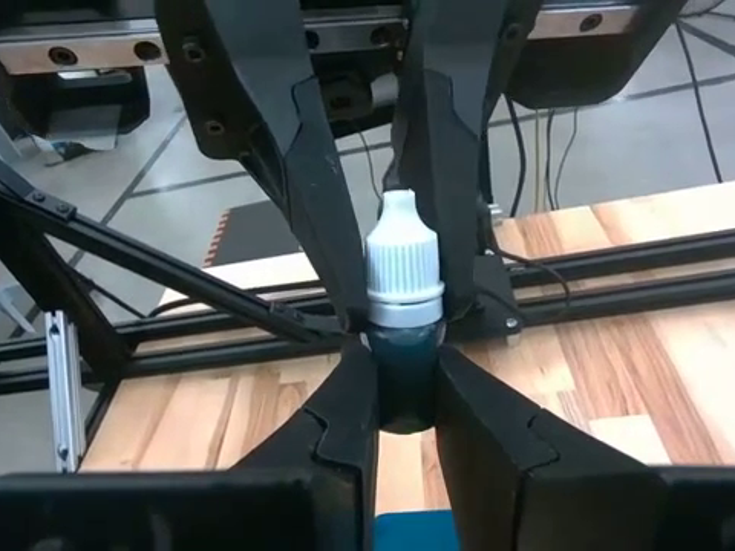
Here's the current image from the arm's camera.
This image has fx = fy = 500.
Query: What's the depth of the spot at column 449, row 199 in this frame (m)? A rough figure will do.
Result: 0.10
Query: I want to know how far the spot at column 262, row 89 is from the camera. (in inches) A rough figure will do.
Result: 4
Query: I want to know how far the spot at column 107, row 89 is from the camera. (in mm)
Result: 144
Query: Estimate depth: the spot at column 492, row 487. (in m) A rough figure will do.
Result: 0.07
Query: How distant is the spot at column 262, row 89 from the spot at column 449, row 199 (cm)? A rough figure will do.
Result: 4
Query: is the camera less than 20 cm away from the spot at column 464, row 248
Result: yes
